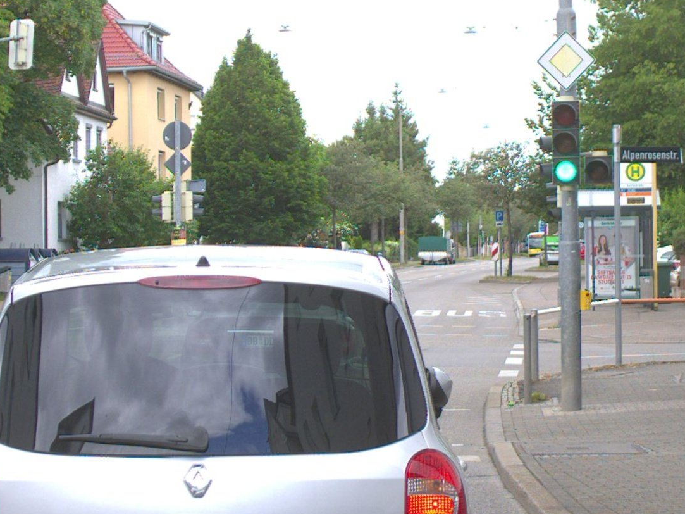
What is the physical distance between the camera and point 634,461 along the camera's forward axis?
50.9ft

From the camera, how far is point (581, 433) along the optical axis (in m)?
18.7

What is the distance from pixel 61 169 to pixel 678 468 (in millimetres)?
64610

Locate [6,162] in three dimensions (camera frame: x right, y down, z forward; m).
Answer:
(-12.19, -3.40, 78.25)

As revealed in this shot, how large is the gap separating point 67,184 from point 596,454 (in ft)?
209

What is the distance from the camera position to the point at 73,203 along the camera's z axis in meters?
79.3

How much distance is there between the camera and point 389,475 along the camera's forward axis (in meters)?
5.89

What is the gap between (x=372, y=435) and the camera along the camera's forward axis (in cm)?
597

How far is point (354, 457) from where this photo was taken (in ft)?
19.6

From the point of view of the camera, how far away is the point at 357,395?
20.0ft

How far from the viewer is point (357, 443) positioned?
5.87 m

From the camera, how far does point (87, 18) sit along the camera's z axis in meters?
67.8

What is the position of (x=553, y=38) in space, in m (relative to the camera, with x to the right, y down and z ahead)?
(2.06, -2.11, 21.20)

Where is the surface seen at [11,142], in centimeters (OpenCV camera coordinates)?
(-1042, -360, 6812)

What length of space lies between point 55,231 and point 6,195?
7.41 ft
